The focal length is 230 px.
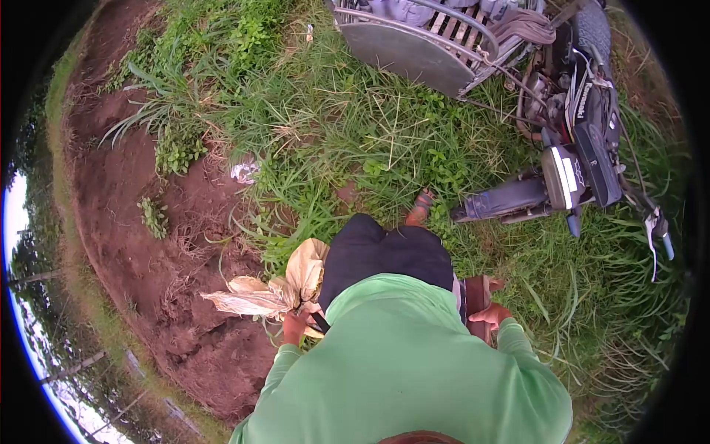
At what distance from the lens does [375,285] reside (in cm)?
54.6

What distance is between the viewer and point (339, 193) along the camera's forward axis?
131.4 centimetres

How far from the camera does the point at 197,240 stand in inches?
49.10

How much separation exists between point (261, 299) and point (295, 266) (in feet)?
0.70

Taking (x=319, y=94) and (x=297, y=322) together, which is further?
(x=319, y=94)

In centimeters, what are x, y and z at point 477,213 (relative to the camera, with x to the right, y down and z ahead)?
(47.8, -5.1, 79.7)

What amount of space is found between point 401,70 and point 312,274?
873 mm

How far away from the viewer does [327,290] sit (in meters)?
0.63

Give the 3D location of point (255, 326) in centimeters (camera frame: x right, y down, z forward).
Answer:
(-70.6, 71.5, 140.3)

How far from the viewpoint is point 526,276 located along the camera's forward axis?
3.660 feet

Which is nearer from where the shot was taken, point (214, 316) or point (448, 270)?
point (448, 270)

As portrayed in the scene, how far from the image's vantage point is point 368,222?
834 mm

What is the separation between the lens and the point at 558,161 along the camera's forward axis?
15.90 inches

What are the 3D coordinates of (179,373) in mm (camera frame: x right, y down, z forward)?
(-1423, 1196, 1129)

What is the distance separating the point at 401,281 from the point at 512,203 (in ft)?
1.85

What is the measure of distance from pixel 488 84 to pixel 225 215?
5.687ft

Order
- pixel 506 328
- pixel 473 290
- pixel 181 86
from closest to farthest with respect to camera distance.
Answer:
pixel 506 328 → pixel 473 290 → pixel 181 86

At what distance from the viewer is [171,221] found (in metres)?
1.20

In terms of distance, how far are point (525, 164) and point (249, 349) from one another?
2.09 m

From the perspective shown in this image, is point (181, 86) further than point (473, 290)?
Yes

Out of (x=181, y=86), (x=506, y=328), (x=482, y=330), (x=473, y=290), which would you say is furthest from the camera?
(x=181, y=86)

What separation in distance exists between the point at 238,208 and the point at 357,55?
1166mm

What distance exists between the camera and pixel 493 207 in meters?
0.74
